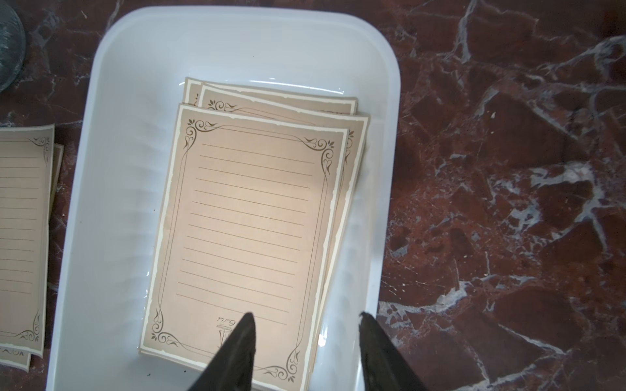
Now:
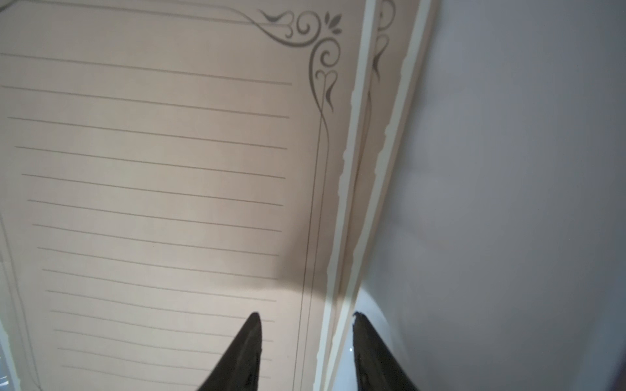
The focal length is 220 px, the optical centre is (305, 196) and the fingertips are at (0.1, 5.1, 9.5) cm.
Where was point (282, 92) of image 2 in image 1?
[310, 165]
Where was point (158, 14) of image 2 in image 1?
[267, 136]
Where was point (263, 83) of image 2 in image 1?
[303, 162]
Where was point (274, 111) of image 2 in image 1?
[306, 172]
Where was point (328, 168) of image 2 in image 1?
[326, 197]
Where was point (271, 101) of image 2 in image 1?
[305, 168]
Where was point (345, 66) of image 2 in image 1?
[335, 158]
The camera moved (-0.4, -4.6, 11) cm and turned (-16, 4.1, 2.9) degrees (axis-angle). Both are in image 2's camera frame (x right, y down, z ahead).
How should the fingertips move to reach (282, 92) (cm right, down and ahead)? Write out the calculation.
Match in image 1: (310, 165)
Lens distortion: small
Corrected for the turn = (310, 165) rotated by (16, -4.1, -2.9) degrees = (291, 98)
Parallax in x = 291 - 282 = 9 px, too small to triangulate
Estimated depth ≈ 8.7 cm
Right of the camera ≈ -0.9 cm
Down from the camera ≈ -3.8 cm
From the fingertips = (right, down, depth) - fingertips = (-0.9, -3.8, 8.7) - (0.1, 5.1, 9.5) = (-1.0, -8.9, -0.8) cm
Between the fingers? no
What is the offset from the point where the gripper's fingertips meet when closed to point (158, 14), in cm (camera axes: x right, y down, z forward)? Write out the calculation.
Match in image 1: (267, 136)
Lens distortion: small
Corrected for the turn = (267, 136) rotated by (16, -4.1, -2.9) degrees = (239, 64)
Parallax in x = 239 - 158 = 81 px
Pixels from centre = 239 - 305 = -66 px
Depth = (focal length × move right - pixels from centre × move ahead) / parallax = (220 × (-0.4) - (-66) × 11) / 81 = (-88 - (-726)) / 81 = 638 / 81 = 7.9 cm
Right of the camera ≈ -5.3 cm
Down from the camera ≈ -6.1 cm
From the fingertips = (right, down, depth) - fingertips = (-5.3, -6.1, 7.9) - (0.1, 5.1, 9.5) = (-5.4, -11.2, -1.6) cm
Between the fingers? no
